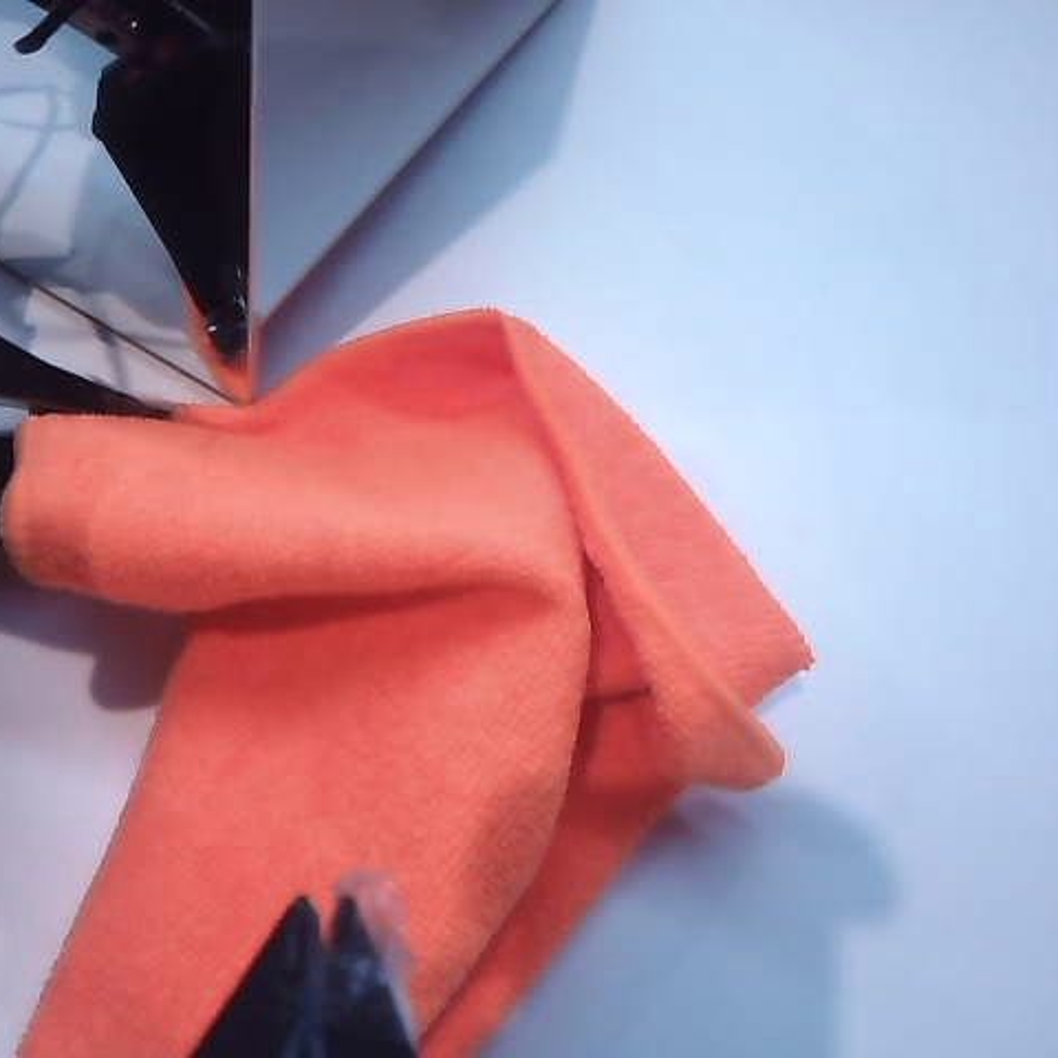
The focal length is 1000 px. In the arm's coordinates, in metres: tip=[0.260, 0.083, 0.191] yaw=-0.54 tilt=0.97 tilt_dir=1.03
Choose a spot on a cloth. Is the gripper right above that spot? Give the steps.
Cloth: at (366, 640)
Going straight down, the gripper lands at: (388, 952)
Gap right in the image ≈ -0.006 m
Gap up in the image ≈ 0.064 m
Image right, in the arm's axes = (cos(yaw), sin(yaw)) = (cos(-0.54), sin(-0.54)) = (0.858, -0.514)
Image up, in the arm's axes = (-sin(yaw), cos(yaw)) = (0.514, 0.858)
Move = gap right · image right + gap up · image up = -0.006 · (0.858, -0.514) + 0.064 · (0.514, 0.858) = (0.028, 0.058) m
New position = tip + move = (0.260, 0.083) + (0.028, 0.058) = (0.288, 0.141) m
Distance to move = √(0.028² + 0.058²) = 0.064 m
Lined up (within 0.02 m)? 0.064 ≥ 0.02, so no
